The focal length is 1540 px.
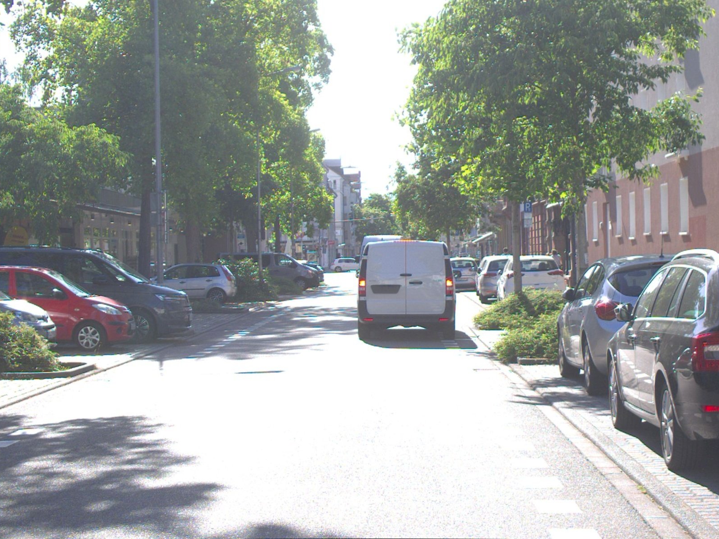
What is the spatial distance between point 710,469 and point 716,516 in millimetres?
1408

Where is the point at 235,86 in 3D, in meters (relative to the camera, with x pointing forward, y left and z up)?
(47.70, 3.84, 5.62)

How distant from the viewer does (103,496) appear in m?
10.1

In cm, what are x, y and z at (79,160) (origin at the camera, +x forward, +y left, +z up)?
(3323, 605, 235)

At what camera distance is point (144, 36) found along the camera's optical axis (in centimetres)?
4469

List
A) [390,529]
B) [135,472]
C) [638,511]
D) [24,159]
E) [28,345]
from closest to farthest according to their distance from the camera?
[390,529] < [638,511] < [135,472] < [28,345] < [24,159]

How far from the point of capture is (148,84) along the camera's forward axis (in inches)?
1791

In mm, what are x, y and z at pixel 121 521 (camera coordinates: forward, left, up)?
(9093, 1403, -1479)

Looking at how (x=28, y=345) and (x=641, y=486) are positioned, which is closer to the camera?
(x=641, y=486)

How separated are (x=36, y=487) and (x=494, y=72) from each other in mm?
11727

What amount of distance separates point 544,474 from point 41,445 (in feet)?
15.9

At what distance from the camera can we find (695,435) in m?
9.81

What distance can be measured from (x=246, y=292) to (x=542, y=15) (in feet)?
110

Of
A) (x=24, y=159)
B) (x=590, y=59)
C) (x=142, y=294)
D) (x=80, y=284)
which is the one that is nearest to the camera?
(x=590, y=59)

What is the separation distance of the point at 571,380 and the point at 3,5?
925cm

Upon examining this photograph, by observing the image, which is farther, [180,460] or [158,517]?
[180,460]

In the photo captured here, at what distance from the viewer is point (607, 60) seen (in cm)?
2095

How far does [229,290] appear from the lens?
53.6 m

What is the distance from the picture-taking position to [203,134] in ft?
144

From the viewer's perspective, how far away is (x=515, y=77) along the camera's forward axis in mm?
20995

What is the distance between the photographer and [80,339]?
92.0 ft

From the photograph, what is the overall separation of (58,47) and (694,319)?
3791 centimetres

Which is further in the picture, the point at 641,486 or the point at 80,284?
the point at 80,284
